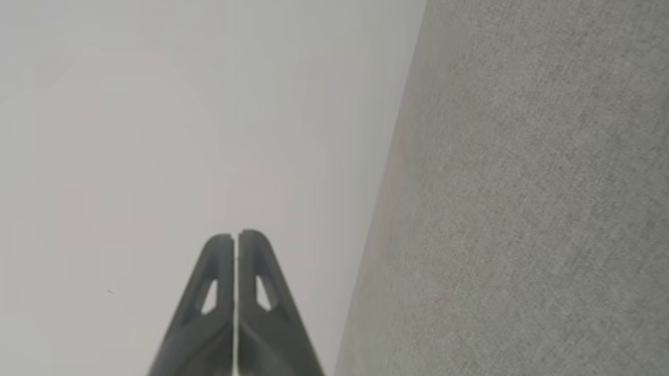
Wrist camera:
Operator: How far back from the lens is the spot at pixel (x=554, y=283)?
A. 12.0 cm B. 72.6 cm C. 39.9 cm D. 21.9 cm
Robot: D
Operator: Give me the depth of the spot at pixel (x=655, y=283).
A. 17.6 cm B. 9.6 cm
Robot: A
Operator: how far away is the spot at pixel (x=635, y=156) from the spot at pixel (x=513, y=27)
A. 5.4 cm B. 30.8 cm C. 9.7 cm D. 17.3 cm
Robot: C
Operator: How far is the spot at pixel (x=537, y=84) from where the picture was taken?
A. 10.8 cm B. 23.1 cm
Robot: B
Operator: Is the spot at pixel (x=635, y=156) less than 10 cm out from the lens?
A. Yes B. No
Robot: B
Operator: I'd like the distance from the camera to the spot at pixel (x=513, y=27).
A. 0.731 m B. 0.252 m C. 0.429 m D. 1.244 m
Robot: B
